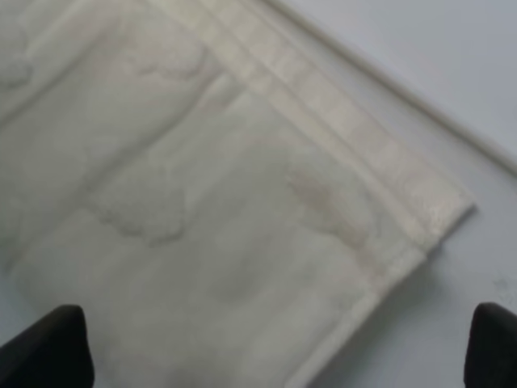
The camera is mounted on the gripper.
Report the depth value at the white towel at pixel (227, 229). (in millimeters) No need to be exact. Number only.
182

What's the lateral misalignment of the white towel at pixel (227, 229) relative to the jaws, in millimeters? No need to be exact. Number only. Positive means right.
-16

